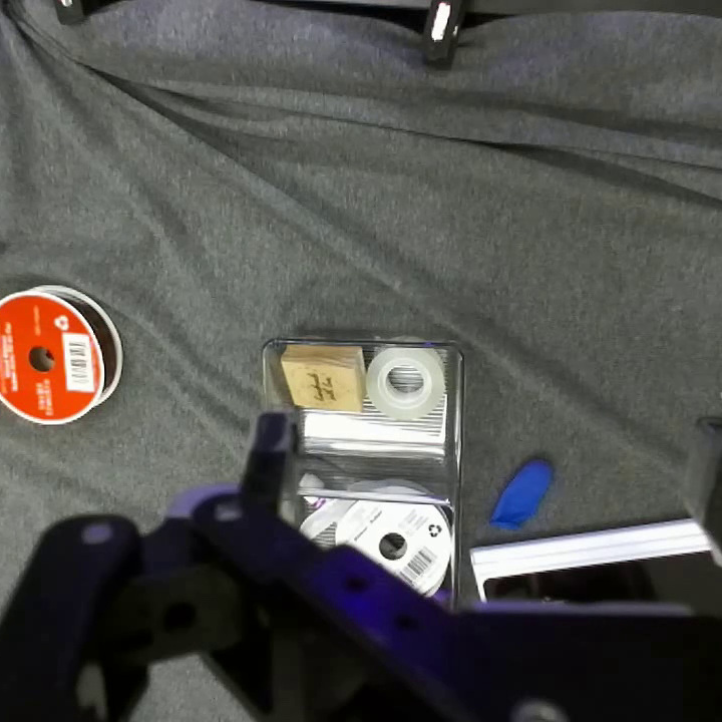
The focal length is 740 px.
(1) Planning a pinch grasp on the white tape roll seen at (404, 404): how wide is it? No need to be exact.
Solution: 0.05 meters
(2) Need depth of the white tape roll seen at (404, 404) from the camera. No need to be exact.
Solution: 0.51 meters
